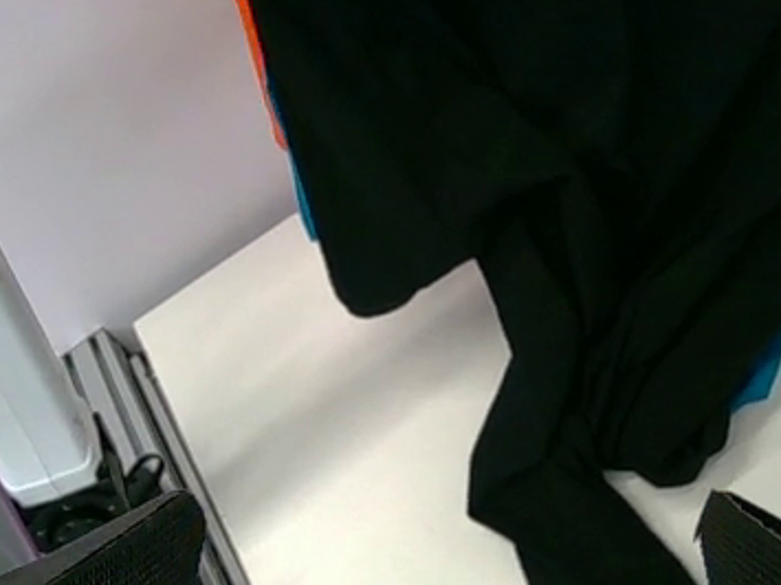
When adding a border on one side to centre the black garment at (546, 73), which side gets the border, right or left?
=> right
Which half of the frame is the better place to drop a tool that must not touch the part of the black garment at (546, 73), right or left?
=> left
